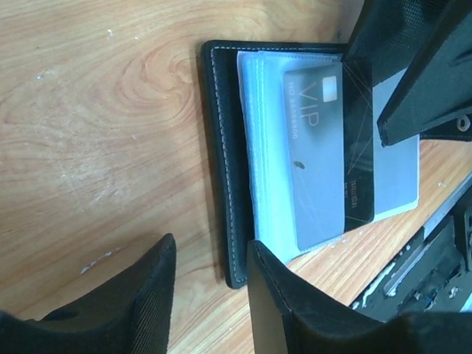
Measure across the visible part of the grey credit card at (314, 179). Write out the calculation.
True size ≈ 8.3 cm
Endpoints: (312, 68), (316, 244)
Size in the image = sqrt((316 - 312)^2 + (244 - 68)^2) = 176 px
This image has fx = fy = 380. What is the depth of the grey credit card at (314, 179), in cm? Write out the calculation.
Depth = focal length * true size / size in the image = 380 * 8.3 / 176 = 17.9 cm
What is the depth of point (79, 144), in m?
0.127
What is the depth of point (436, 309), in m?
0.317
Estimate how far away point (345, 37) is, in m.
0.206
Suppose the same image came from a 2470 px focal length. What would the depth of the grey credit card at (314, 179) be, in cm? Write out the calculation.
Depth = focal length * true size / size in the image = 2470 * 8.3 / 176 = 116.5 cm
